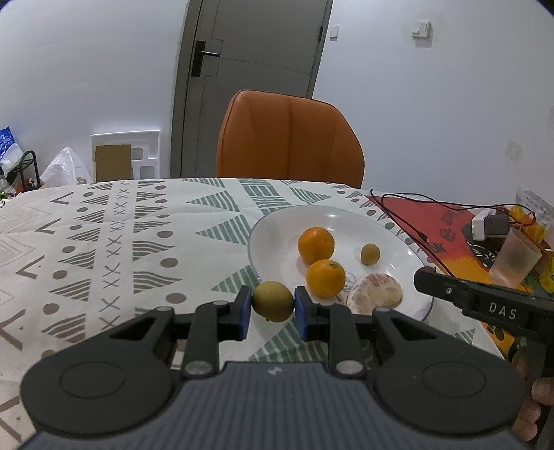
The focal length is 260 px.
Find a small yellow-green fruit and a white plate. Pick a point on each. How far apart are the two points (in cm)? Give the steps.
Small yellow-green fruit: pixel (370, 254), depth ~ 29.8 cm
White plate: pixel (277, 228), depth ~ 29.3 cm
Difference in the image plane ~ 11.8 cm
Depth difference = 29.8 - 29.3 = 0.5 cm
Straight-line distance = sqrt(difference in the image plane**2 + depth difference**2) = sqrt(11.8**2 + 0.5**2) = 11.8 cm
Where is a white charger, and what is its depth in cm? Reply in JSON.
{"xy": [485, 225], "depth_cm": 44.9}
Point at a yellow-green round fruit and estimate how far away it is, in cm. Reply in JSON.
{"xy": [272, 300], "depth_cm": 13.3}
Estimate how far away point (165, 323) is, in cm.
8.0
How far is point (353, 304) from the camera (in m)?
0.223
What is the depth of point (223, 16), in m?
1.087
